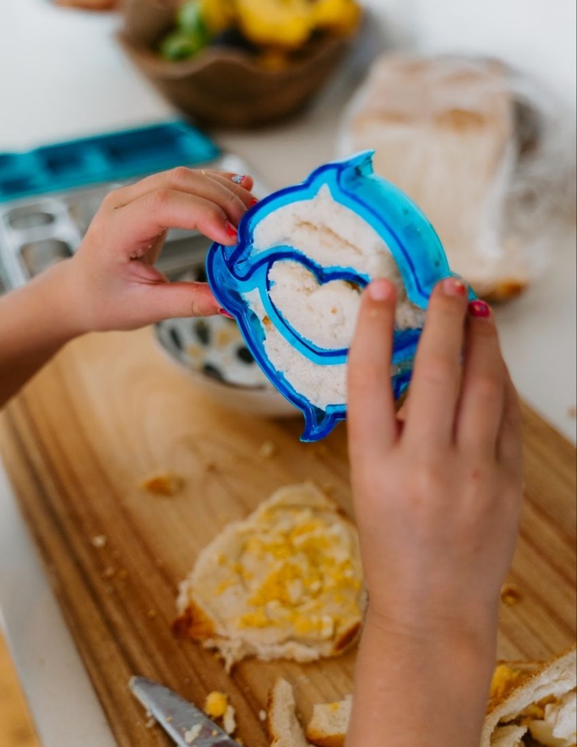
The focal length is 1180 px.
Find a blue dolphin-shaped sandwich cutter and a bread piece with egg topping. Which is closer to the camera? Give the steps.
Blue dolphin-shaped sandwich cutter: pixel (258, 265), depth ≈ 52.4 cm
Bread piece with egg topping: pixel (277, 583), depth ≈ 60.7 cm
Depths: 52.4 < 60.7
Answer: blue dolphin-shaped sandwich cutter
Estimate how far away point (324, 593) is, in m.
0.605
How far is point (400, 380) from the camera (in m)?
0.498
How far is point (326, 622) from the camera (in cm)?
58.8
